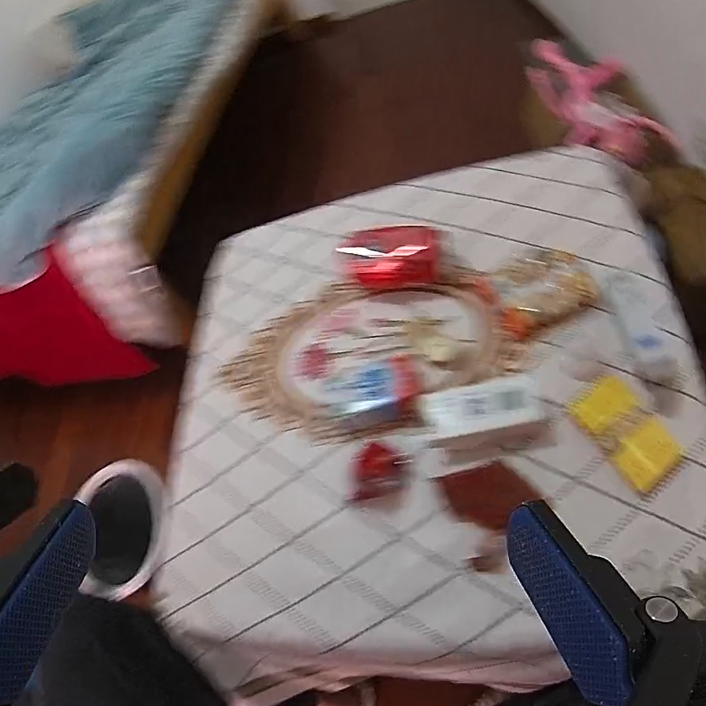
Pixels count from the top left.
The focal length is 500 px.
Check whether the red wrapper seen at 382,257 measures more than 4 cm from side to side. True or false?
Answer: True
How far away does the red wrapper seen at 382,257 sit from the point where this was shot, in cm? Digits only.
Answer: 49.9
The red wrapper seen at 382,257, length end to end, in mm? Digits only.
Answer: 108
